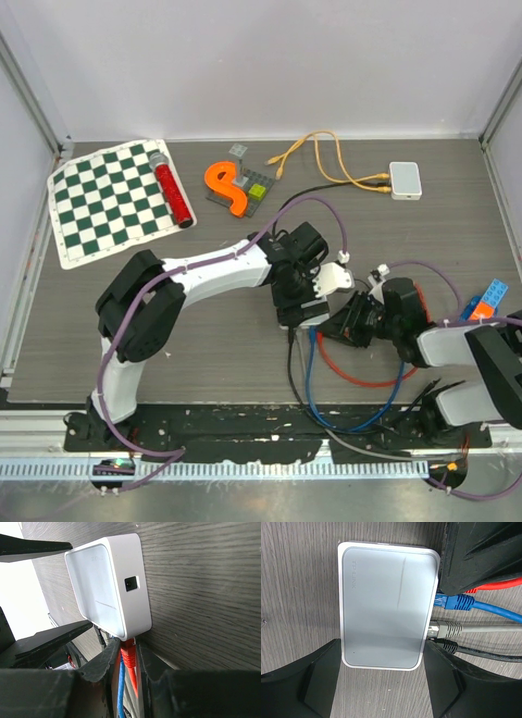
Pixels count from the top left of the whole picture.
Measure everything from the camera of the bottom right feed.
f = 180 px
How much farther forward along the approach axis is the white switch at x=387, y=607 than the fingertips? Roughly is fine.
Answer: 1 centimeter.
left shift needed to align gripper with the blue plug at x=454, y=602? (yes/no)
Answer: no
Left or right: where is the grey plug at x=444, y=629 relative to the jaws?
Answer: I'm going with right.
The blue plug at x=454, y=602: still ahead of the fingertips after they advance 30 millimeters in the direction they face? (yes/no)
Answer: no
